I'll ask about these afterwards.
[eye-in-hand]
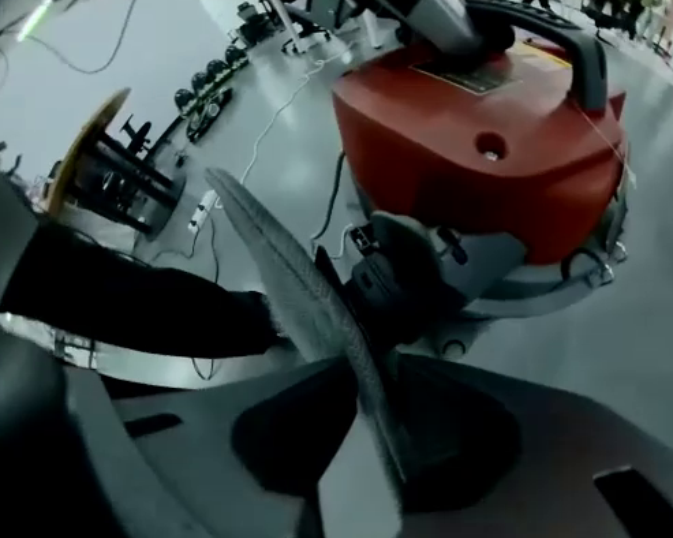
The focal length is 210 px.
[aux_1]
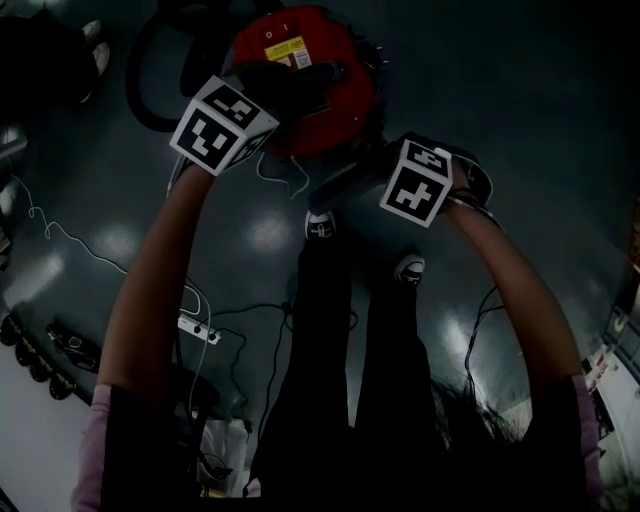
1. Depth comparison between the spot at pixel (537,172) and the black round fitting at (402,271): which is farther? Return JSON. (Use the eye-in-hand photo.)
{"value": "black round fitting at (402,271)"}
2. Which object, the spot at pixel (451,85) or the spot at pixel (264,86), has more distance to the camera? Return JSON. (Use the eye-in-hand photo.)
{"value": "spot at pixel (264,86)"}
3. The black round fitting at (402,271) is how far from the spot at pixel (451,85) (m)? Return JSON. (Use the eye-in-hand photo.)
{"value_m": 0.104}
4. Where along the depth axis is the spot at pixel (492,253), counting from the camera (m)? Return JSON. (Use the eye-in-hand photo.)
{"value_m": 0.080}
